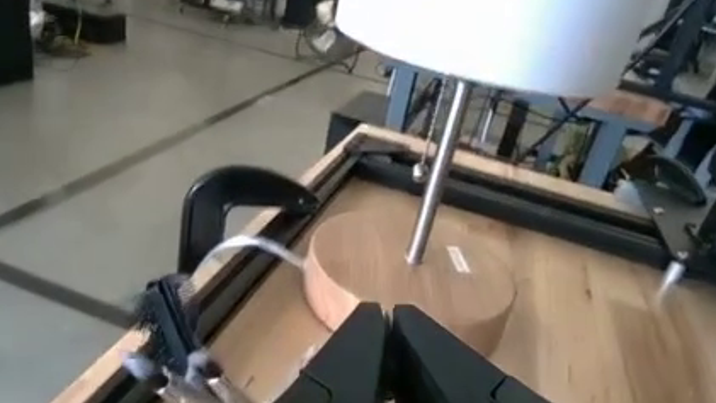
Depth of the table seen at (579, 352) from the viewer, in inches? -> 14.5
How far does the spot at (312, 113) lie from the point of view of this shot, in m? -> 3.603
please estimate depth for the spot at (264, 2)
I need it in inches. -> 215.1
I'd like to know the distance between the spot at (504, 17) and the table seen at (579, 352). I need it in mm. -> 236
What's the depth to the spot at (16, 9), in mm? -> 2950
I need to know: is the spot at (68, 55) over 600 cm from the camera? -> No
